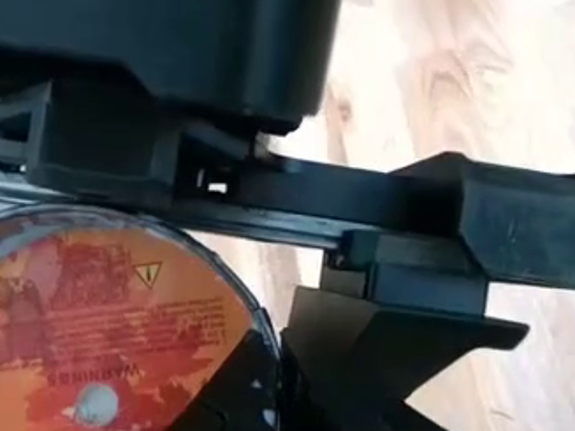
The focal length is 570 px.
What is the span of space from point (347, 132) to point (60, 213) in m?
0.34

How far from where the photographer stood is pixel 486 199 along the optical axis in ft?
0.32

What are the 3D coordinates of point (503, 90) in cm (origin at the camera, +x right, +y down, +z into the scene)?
(14.5, -8.4, 41.4)

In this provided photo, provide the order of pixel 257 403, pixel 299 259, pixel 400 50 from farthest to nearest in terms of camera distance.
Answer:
pixel 400 50 → pixel 299 259 → pixel 257 403

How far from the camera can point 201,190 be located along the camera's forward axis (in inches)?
4.33

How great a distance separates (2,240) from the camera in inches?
4.08

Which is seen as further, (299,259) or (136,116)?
(299,259)

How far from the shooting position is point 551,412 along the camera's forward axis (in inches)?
13.02

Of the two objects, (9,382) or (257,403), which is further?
(9,382)

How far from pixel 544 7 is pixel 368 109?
138mm

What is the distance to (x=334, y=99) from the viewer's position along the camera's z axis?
1.457 ft

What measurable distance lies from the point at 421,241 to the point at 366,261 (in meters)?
0.01

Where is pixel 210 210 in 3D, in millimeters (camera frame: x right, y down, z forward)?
(-15, -1, 109)

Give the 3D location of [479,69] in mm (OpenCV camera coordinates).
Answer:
(132, -101, 425)

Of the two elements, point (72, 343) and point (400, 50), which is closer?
point (72, 343)

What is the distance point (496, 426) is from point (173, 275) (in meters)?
0.29

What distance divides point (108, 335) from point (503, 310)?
0.30m

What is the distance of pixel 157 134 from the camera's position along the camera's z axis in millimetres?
87

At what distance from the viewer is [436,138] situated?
412 mm

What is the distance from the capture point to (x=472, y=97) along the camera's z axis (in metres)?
0.42

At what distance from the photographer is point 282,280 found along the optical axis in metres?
0.40

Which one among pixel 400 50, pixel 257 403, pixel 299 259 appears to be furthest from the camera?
pixel 400 50
